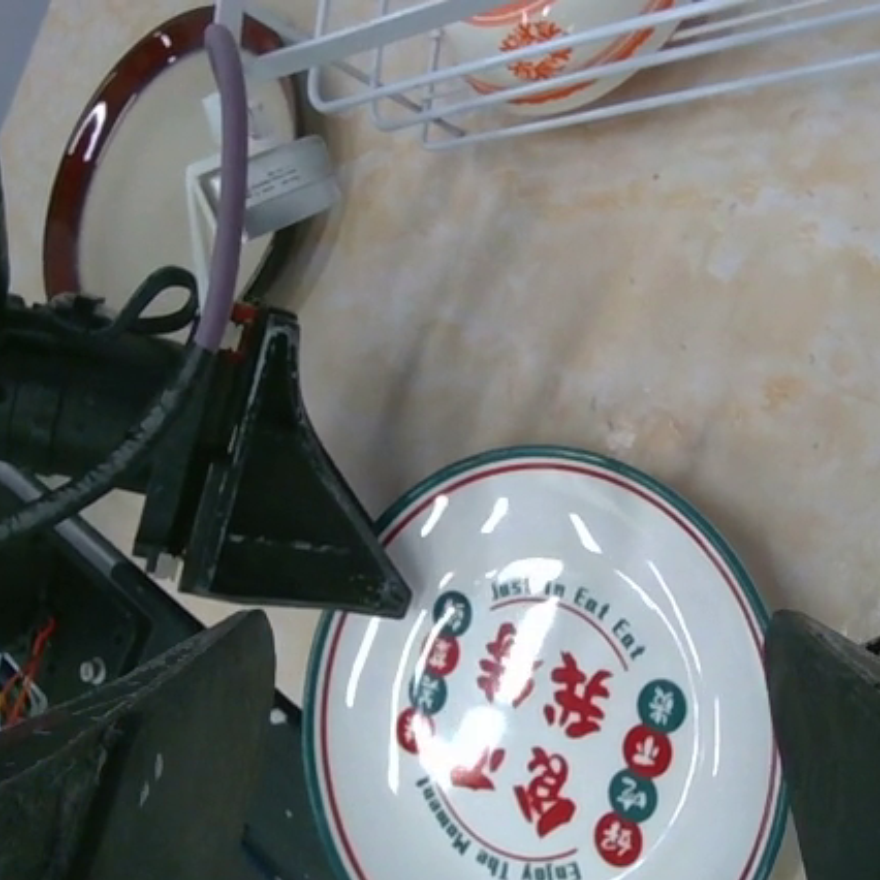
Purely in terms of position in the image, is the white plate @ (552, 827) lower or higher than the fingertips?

In the image, the white plate @ (552, 827) appears lower than the fingertips.

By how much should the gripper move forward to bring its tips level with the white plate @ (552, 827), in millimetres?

Something like 39 millimetres.

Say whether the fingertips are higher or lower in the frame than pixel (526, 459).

In the frame, the fingertips appear lower than pixel (526, 459).

